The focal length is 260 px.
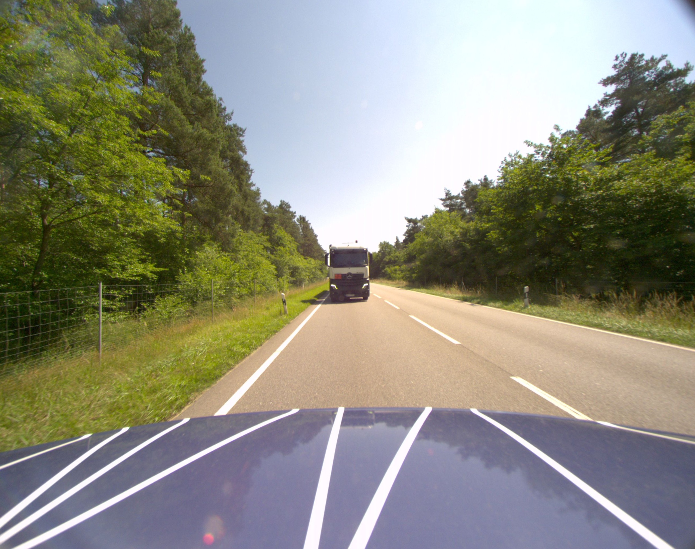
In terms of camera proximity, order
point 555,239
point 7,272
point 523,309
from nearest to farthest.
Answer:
point 7,272, point 523,309, point 555,239

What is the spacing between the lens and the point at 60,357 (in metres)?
6.96

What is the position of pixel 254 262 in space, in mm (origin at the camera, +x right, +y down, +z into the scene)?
(-10022, -1281, 27530)

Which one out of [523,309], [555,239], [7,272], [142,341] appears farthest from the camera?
[555,239]

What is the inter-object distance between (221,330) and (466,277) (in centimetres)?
2339

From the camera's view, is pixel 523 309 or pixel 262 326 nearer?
pixel 262 326

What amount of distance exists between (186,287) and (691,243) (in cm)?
2222

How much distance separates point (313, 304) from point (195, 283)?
6.98 metres

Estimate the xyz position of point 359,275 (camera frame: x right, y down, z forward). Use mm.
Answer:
(746, 68, 16739)

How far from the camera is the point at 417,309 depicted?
41.0 feet

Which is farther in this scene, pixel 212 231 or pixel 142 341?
pixel 212 231

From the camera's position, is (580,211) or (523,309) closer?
(523,309)

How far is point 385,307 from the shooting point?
13.3 m

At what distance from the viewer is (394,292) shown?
967 inches

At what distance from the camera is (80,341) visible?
23.6 feet

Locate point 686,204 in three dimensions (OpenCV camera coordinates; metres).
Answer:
(13.20, -2.72, 10.42)

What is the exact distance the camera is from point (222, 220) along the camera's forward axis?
1721 centimetres

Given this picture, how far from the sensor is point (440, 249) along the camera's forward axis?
2992cm

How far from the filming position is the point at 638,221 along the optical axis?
1393 cm

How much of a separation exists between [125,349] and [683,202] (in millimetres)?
20233

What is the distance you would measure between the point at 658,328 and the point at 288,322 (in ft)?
36.5

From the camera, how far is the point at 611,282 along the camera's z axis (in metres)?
14.2

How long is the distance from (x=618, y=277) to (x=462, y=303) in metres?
8.37
